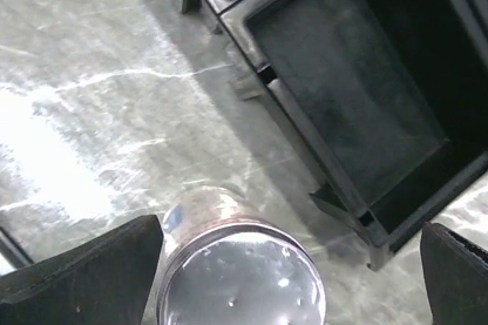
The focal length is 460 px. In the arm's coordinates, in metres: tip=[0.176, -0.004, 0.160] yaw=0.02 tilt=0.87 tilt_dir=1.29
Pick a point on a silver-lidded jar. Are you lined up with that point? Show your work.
Silver-lidded jar: at (241, 304)
Spot straight below the gripper: (279, 223)
Gap right in the image ≈ -0.014 m
Gap up in the image ≈ -0.025 m
Image right, in the arm's axes = (cos(yaw), sin(yaw)) = (cos(0.02), sin(0.02)) = (1.000, 0.020)
Image up, in the arm's axes = (-sin(yaw), cos(yaw)) = (-0.020, 1.000)
Move = gap right × image right + gap up × image up = -0.014 × (1.000, 0.020) + (-0.025) × (-0.020, 1.000) = (-0.013, -0.025) m
Goal = tip + move = (0.176, -0.004) + (-0.013, -0.025) = (0.163, -0.029) m
Distance to move = √((-0.013)² + (-0.025)²) = 0.028 m
Lined up (within 0.02 m)? 0.028 ≥ 0.02, so no
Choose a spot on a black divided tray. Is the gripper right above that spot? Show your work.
Black divided tray: at (415, 26)
Spot straight below the gripper: (279, 223)
Gap right in the image ≈ 0.120 m
Gap up in the image ≈ 0.105 m
Image right, in the arm's axes = (cos(yaw), sin(yaw)) = (cos(0.02), sin(0.02)) = (1.000, 0.020)
Image up, in the arm's axes = (-sin(yaw), cos(yaw)) = (-0.020, 1.000)
Move = gap right × image right + gap up × image up = 0.120 × (1.000, 0.020) + 0.105 × (-0.020, 1.000) = (0.118, 0.107) m
Goal = tip + move = (0.176, -0.004) + (0.118, 0.107) = (0.294, 0.103) m
Distance to move = √(0.118² + 0.107²) = 0.159 m
Lined up (within 0.02 m)? 0.159 ≥ 0.02, so no
